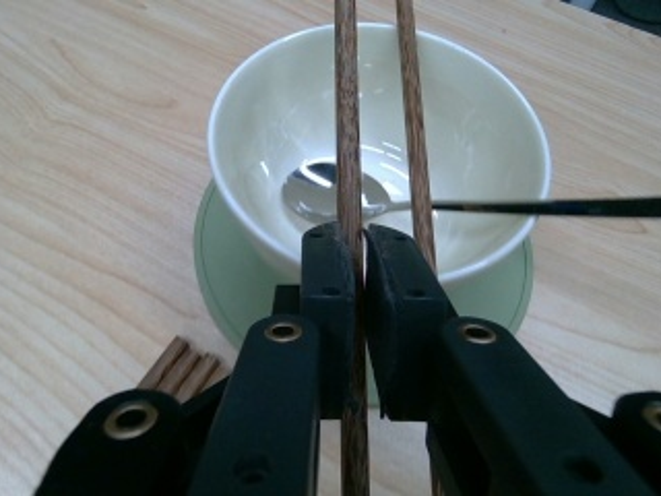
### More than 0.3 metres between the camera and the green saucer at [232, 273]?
no

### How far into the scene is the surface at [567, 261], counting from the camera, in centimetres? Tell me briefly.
From where the picture was taken, the surface at [567, 261] is about 22.2 centimetres away.

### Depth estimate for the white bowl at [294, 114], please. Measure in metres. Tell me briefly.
The z-distance from the camera to the white bowl at [294, 114] is 0.203 metres.

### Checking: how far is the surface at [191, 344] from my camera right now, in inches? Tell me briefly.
The surface at [191, 344] is at a depth of 7.4 inches.

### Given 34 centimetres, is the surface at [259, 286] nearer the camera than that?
yes

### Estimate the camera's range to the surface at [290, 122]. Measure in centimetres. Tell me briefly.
In camera coordinates, the surface at [290, 122] has a depth of 20.3 centimetres.

